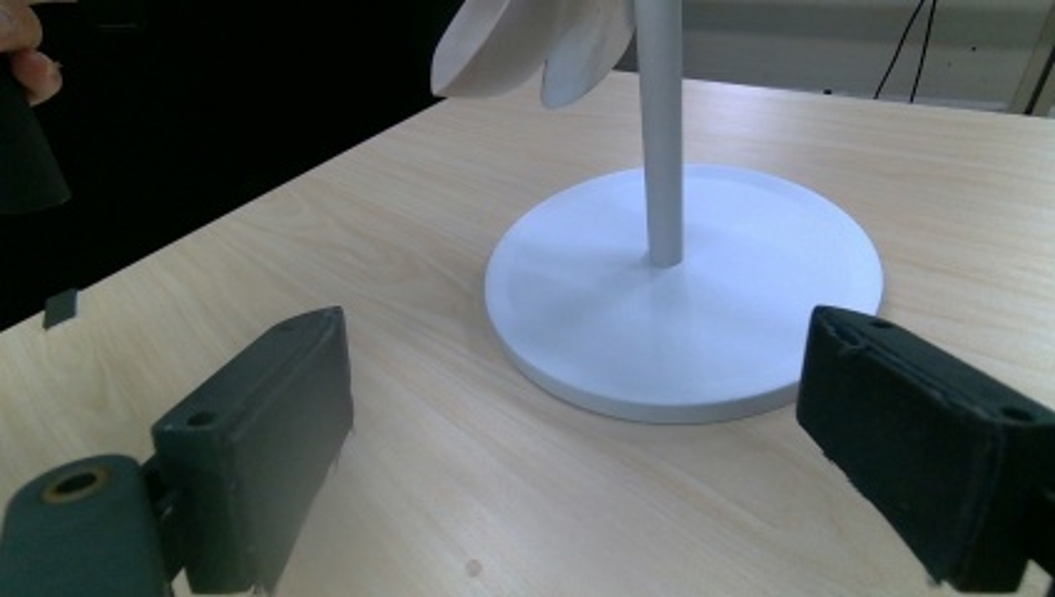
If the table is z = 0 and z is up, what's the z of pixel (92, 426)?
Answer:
0.0 cm
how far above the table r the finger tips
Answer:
12.2 cm
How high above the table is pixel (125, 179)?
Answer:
1.6 cm
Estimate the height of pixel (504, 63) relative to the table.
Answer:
14.1 cm
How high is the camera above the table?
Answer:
20.0 cm
